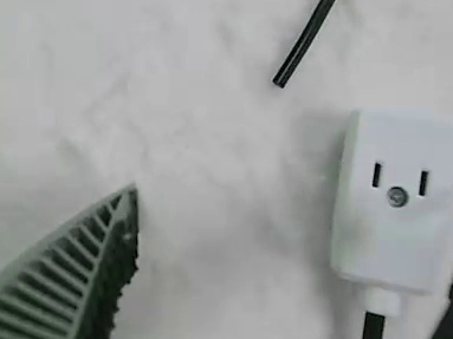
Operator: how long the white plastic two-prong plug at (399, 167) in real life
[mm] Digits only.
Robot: 51
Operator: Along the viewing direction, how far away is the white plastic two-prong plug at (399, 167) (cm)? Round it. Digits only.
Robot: 14
